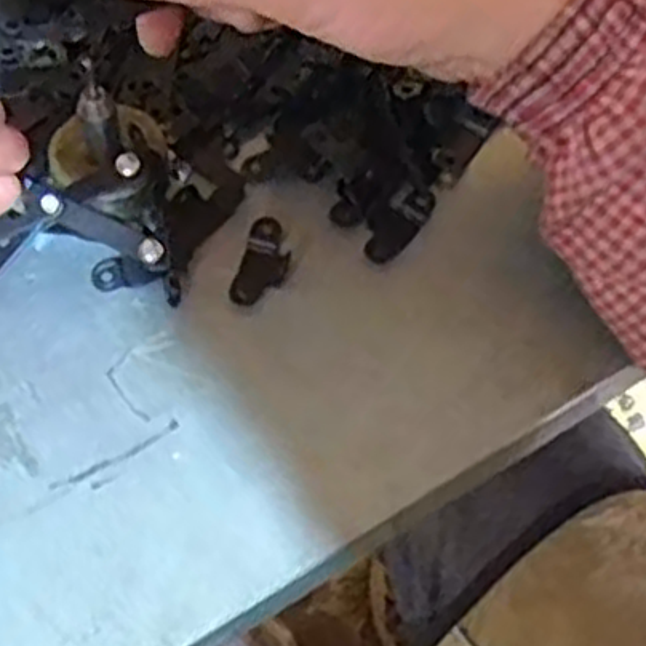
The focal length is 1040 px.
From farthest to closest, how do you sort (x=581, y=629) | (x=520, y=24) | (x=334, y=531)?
(x=581, y=629), (x=334, y=531), (x=520, y=24)

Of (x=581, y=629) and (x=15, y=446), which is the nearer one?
(x=15, y=446)

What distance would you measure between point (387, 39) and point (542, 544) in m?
0.307

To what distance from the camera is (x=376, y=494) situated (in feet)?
1.041

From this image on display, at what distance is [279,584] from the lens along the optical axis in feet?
1.001

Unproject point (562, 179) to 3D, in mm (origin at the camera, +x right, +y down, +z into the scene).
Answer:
(68, -41, 298)

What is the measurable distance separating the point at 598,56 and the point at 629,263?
0.062 m

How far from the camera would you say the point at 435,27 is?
0.284 m

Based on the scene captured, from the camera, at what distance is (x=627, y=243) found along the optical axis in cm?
30.3

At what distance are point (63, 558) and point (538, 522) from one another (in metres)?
0.293

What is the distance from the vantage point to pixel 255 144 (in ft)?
1.207

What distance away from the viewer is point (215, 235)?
356 mm

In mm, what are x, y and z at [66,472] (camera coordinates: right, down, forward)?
(-78, 46, 315)

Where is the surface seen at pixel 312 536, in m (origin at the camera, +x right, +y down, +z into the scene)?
(-0.003, 0.063, 0.311)

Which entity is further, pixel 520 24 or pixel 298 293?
pixel 298 293

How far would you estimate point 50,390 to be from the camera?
0.327 m

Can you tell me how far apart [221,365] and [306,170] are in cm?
8.0

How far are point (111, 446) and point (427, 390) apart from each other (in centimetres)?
10.1

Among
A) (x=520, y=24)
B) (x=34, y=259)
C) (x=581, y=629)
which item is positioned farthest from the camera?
(x=581, y=629)

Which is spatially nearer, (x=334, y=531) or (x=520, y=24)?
(x=520, y=24)

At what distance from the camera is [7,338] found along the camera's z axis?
33.4cm

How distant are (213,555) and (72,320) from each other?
0.296ft

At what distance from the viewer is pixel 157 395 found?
328 mm
